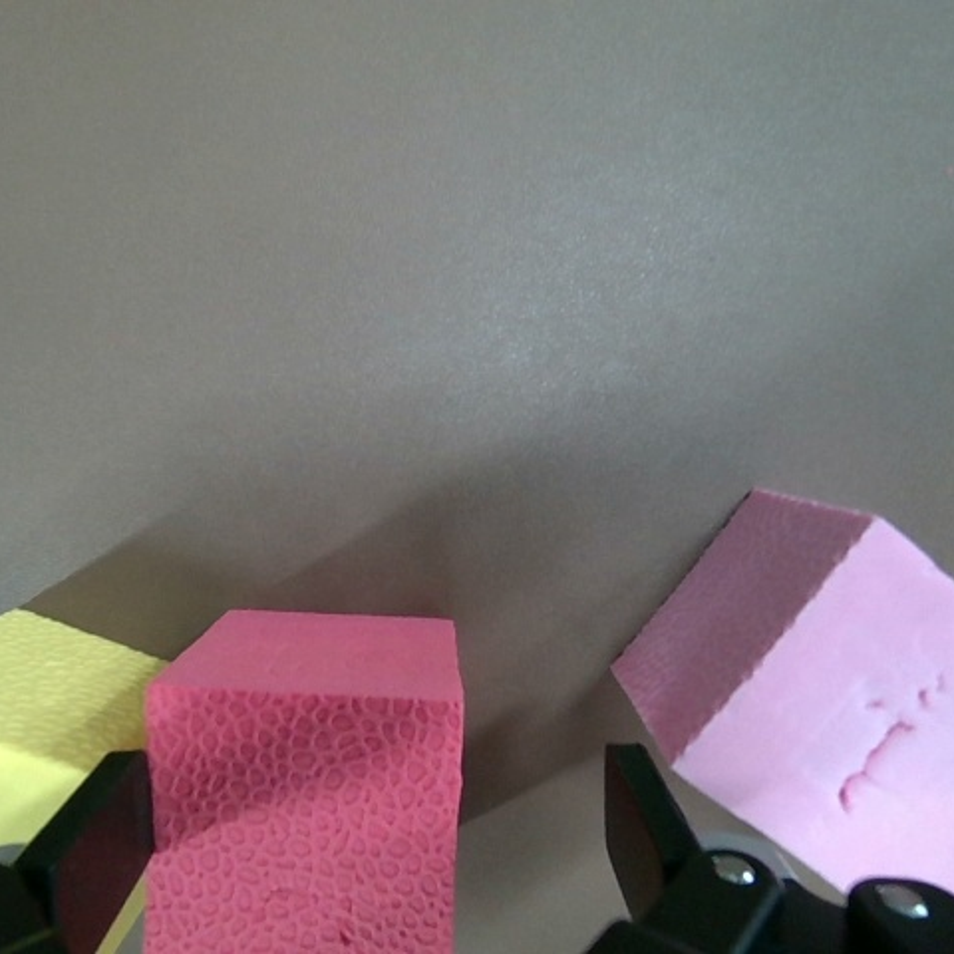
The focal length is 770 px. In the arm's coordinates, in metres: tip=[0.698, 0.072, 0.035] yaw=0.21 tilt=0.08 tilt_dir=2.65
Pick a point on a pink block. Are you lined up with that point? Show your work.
Pink block: pixel (303, 730)
Where the gripper would land: (379, 760)
Offset right in the image ≈ -0.011 m
Offset up in the image ≈ 0.017 m
Image right, in the arm's axes = (cos(yaw), sin(yaw)) = (cos(0.21), sin(0.21)) = (0.978, 0.208)
Image up, in the arm's axes = (-sin(yaw), cos(yaw)) = (-0.208, 0.978)
Move = offset right · image right + offset up · image up = -0.011 · (0.978, 0.208) + 0.017 · (-0.208, 0.978) = (-0.014, 0.014) m
Target = tip + move = (0.698, 0.072) + (-0.014, 0.014) = (0.684, 0.086) m
Distance to move = √((-0.014)² + 0.014²) = 0.01980 m
Lined up (within 0.02 m)? 0.01980 < 0.02, so yes
